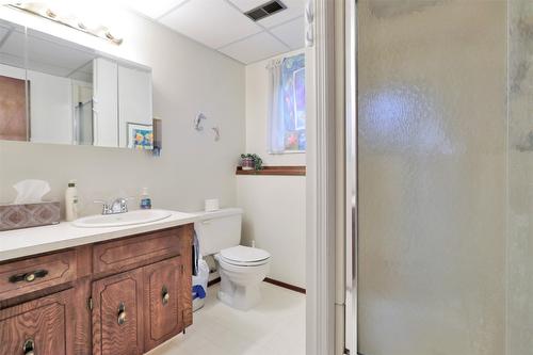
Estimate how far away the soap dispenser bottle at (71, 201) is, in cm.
150.0
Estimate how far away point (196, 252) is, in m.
1.745
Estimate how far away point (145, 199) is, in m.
1.859
